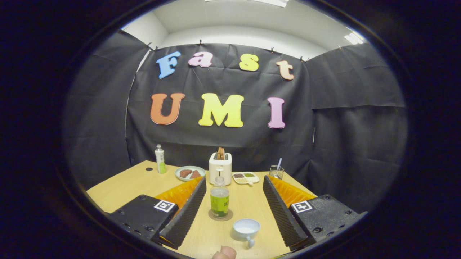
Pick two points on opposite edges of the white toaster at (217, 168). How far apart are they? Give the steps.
Real size ≈ 12.0 cm
Endpoints: (208, 168), (231, 168)
Size in the image = 231 - 208 = 23 px
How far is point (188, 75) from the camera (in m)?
0.863
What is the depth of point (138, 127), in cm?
74.7
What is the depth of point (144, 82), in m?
0.750
